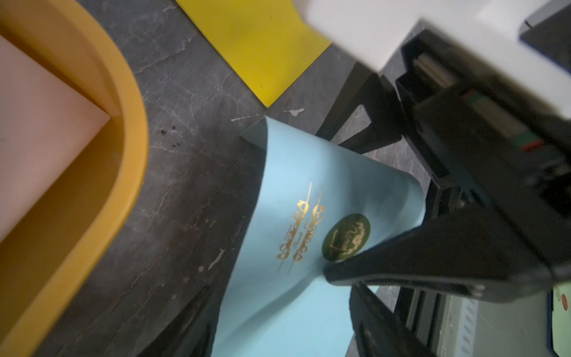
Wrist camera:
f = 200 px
- If you ran np.fliplr on the photo, which side would the storage box at column 132, row 148 appear on, left or right?
1) right
2) left
- 1) right
- If an object at the centre and the storage box at column 132, row 148 were listed from right to left, would the storage box at column 132, row 148 be listed after or before the centre object?
1) before
2) after
- 2) after
